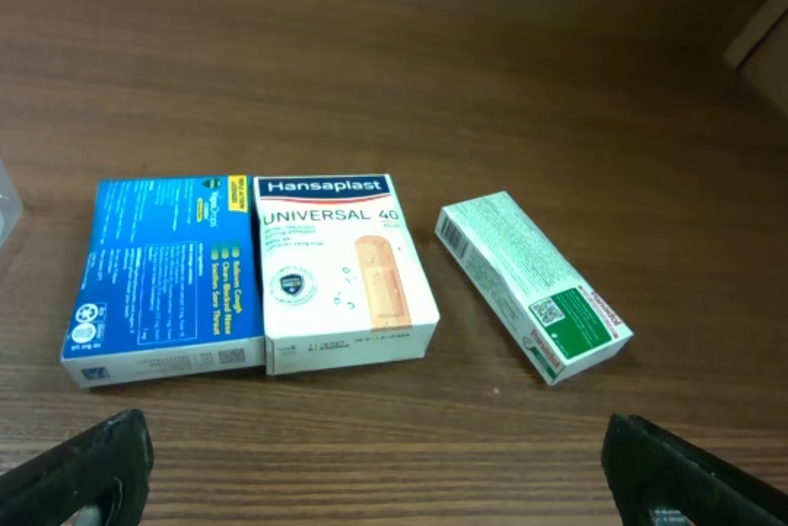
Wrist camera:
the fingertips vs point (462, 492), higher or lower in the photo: higher
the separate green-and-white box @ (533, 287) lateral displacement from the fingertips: right: 3 in
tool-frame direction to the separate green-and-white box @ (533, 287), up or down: down
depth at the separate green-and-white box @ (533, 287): 10 in
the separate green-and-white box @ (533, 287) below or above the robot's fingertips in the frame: above
